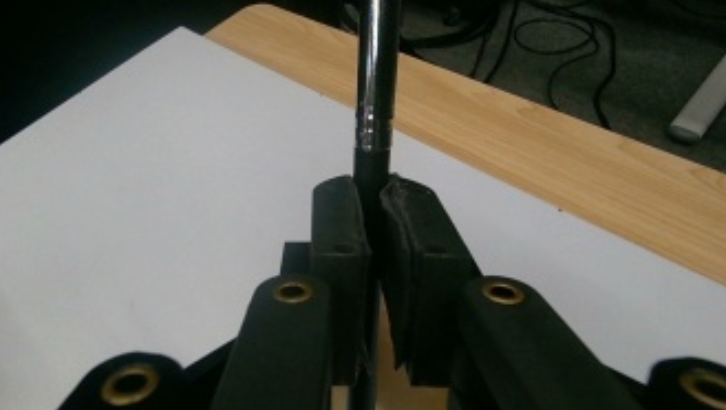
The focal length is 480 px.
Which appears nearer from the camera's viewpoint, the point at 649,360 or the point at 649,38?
the point at 649,360

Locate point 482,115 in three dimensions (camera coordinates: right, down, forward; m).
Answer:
(0.092, -0.070, 0.381)

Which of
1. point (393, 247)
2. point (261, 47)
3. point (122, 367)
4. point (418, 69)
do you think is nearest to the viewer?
point (122, 367)

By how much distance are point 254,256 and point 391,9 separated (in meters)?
0.227

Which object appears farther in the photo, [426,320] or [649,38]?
[649,38]

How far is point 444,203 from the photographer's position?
0.307 metres

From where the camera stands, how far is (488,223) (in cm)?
29.5

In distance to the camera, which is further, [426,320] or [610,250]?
[610,250]

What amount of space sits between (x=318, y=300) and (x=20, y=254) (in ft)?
1.113

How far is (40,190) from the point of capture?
0.353m

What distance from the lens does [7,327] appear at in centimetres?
28.1

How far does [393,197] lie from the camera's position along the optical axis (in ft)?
0.331

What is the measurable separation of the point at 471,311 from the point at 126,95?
1.416 feet

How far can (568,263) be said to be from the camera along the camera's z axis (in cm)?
27.4

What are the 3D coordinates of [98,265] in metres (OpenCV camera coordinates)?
(-0.176, 0.040, 0.305)

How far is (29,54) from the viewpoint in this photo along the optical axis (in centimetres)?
53.5

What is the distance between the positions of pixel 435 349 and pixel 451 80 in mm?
360

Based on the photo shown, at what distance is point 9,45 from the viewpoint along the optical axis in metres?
0.517

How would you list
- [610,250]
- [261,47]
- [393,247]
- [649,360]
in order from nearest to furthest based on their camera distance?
[393,247], [649,360], [610,250], [261,47]

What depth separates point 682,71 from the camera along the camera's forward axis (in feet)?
4.495

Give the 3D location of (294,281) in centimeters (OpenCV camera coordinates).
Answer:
(-1.1, 1.2, 7.5)

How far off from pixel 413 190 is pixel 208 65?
38.6cm
